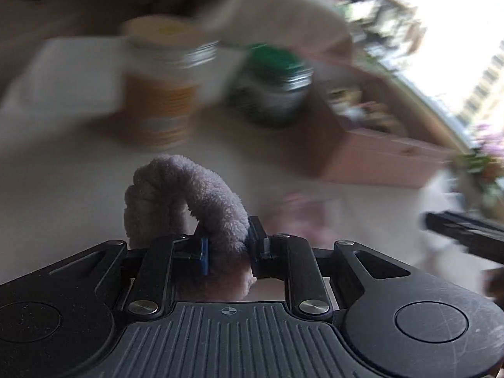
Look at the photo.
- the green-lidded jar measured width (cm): 7
